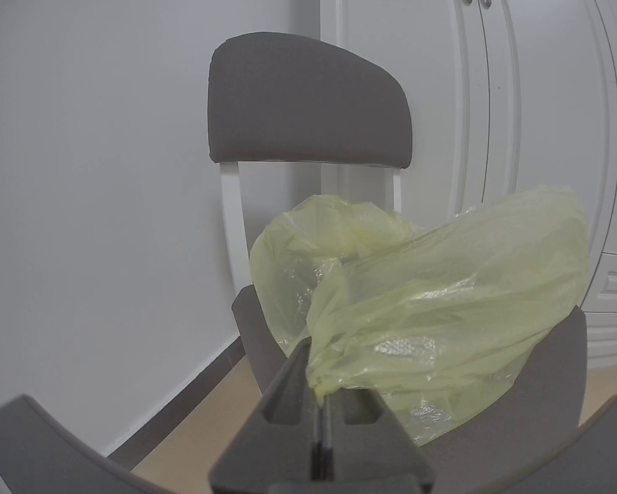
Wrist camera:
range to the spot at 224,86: 213 millimetres
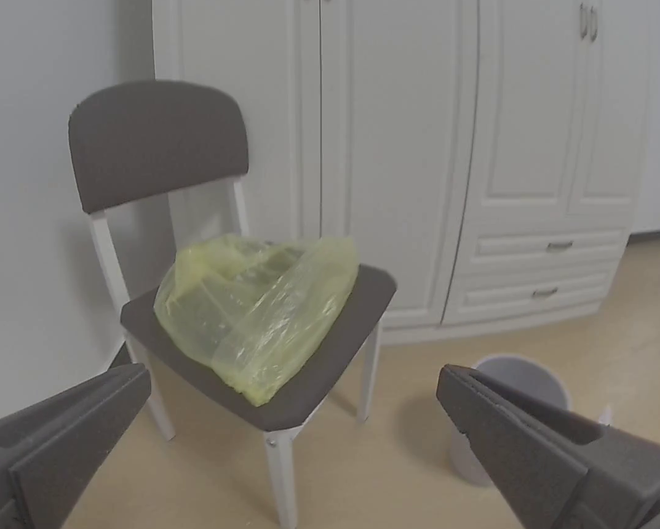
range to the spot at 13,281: 433 millimetres
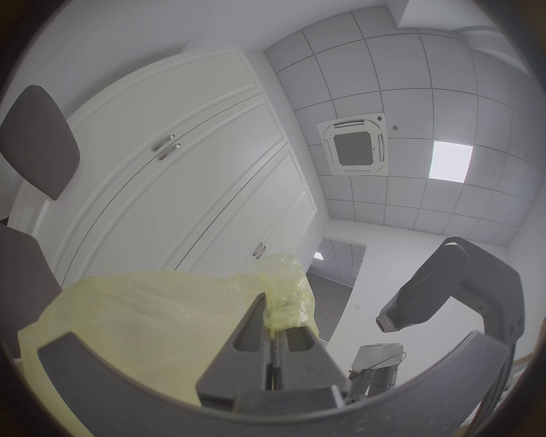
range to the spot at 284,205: 1109 millimetres
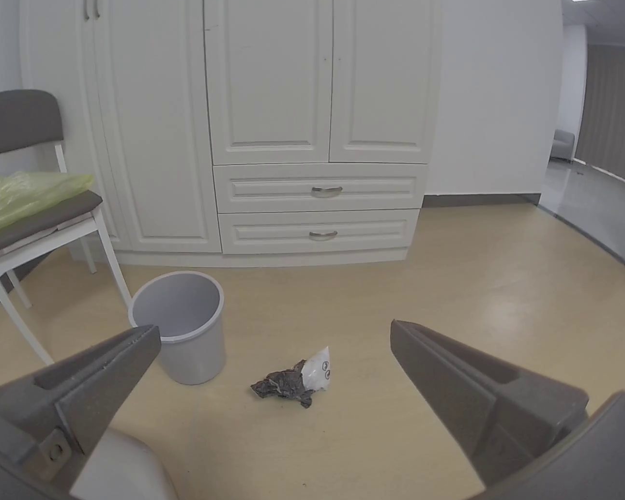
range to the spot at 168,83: 582 millimetres
